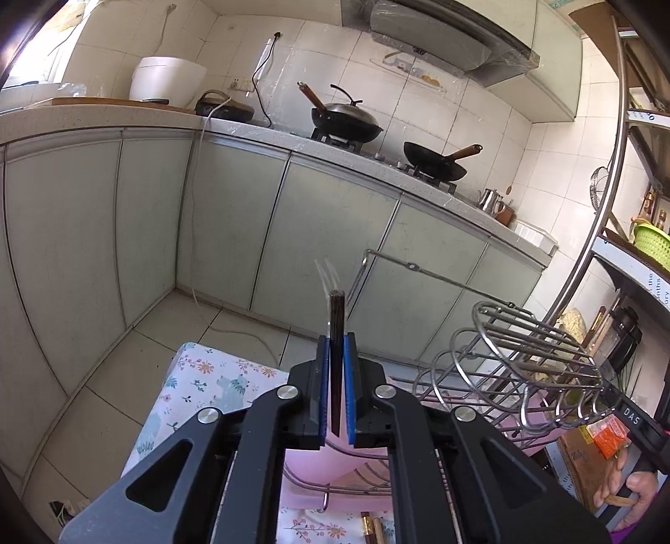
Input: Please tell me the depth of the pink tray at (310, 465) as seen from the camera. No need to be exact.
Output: 14 centimeters
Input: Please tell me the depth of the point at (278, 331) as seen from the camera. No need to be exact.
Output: 110 centimeters
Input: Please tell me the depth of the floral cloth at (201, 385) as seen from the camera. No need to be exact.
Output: 26 centimeters
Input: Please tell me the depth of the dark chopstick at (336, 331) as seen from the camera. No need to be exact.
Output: 12 centimeters
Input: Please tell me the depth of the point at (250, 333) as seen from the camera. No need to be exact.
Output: 103 centimeters
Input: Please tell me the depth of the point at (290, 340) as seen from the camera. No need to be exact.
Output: 108 centimeters
